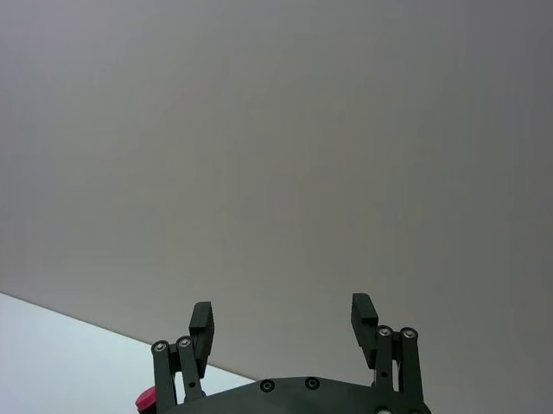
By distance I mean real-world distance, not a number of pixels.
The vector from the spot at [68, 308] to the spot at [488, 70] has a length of 67.5 cm.
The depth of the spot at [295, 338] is 37.1 cm.
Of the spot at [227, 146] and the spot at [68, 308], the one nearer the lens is the spot at [227, 146].
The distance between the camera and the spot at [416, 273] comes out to 28.6 cm.
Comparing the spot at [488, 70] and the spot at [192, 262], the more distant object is the spot at [192, 262].
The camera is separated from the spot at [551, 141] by 21.8 cm.
